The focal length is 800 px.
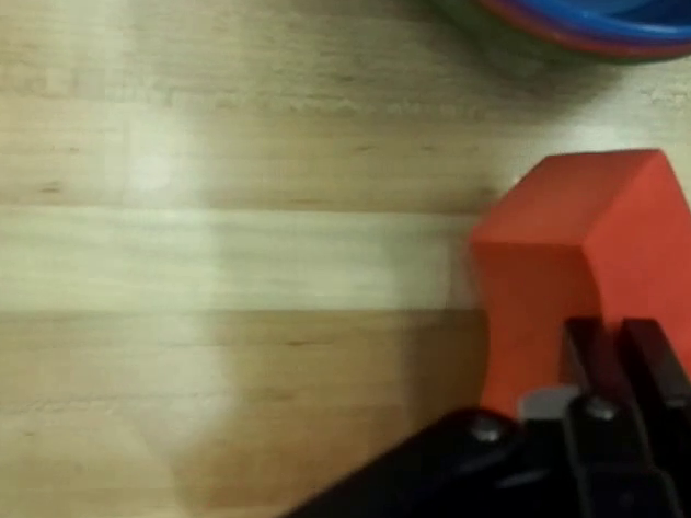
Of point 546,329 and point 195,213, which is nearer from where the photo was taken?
point 546,329

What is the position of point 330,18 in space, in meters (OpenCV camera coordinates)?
(-0.003, -0.064, 0.218)

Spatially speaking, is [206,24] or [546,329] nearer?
[546,329]

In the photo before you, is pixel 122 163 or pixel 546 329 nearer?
pixel 546 329

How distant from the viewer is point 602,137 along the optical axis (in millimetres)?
224

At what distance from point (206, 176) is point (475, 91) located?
0.247ft

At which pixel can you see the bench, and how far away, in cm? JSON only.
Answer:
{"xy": [47, 266], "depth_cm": 21.3}

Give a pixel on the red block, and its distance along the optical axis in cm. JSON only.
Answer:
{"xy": [643, 263], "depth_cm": 16.4}

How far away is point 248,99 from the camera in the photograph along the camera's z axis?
0.216m

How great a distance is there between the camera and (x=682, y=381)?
0.131 m

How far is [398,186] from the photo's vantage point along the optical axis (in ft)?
0.713

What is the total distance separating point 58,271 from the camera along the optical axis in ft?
0.700

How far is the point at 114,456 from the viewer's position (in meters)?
0.214

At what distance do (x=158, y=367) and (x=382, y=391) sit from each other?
58 mm

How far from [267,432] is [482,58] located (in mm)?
116

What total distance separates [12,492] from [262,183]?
0.322 ft

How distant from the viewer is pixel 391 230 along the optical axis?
217mm

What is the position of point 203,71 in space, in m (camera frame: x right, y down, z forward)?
(-0.035, -0.048, 0.216)

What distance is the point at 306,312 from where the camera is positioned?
0.708 feet
